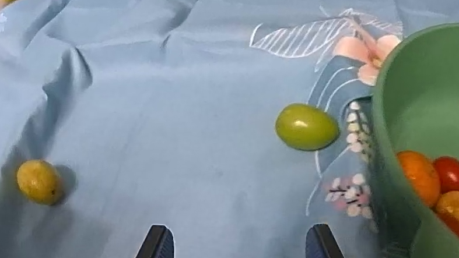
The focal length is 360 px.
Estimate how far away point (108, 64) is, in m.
0.350
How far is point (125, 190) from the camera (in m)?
0.262
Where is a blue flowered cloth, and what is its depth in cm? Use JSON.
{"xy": [186, 68], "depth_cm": 33.6}
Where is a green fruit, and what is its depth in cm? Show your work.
Position in the image: (306, 127)
Opposite edges: (294, 149), (318, 108)
Span in pixels = sqrt((318 - 294)^2 + (149 - 108)^2) = 48 px
True span: about 3.4 cm
Distance = focal length * true span / span in pixels = 360 * 3.4 / 48 = 25.5 cm
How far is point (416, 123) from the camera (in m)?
0.248
